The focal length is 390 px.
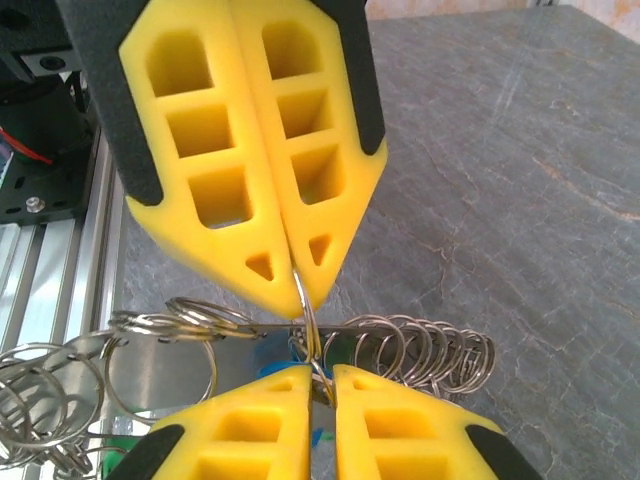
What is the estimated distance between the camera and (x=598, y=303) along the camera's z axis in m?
0.28

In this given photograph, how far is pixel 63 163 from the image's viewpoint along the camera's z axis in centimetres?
35.4

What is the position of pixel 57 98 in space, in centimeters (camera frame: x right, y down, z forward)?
(-22.6, -11.7, 32.8)

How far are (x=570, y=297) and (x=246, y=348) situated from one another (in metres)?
0.27

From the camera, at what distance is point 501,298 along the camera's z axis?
284 mm

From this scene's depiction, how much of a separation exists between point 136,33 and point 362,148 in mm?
46

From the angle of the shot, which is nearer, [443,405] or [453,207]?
[443,405]

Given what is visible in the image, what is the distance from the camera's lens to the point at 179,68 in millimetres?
74

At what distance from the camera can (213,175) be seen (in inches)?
2.88

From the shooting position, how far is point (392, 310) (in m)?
0.28

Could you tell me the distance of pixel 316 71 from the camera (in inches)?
3.17

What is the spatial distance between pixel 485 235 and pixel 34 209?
0.37 m

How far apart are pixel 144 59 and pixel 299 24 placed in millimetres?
30

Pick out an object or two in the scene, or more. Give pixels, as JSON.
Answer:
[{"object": "keyring", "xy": [308, 312]}]

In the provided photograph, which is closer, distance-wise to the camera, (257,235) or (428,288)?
(257,235)

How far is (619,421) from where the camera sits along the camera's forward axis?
23.1cm

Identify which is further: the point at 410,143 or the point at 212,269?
the point at 410,143

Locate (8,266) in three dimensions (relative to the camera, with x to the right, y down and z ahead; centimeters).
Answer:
(-23.8, 2.2, 29.1)
